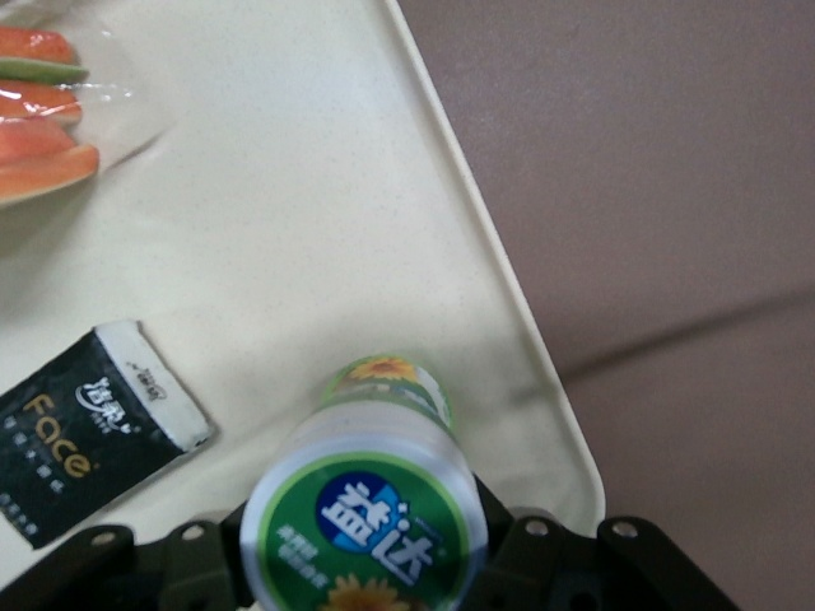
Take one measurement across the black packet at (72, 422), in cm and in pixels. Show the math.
Actual size: about 5.2 cm
Endpoints: (36, 372), (124, 493)
Apparent size = sqrt((124 - 36)^2 + (493 - 372)^2) = 150 px
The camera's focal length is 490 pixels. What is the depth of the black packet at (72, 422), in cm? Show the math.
Depth = focal length * actual size / apparent size = 490 * 5.2 / 150 = 17.0 cm
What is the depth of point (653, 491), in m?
0.184
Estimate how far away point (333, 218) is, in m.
0.179
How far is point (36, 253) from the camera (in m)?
0.189
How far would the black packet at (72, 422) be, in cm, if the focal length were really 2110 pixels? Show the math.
Depth = focal length * actual size / apparent size = 2110 * 5.2 / 150 = 73.1 cm
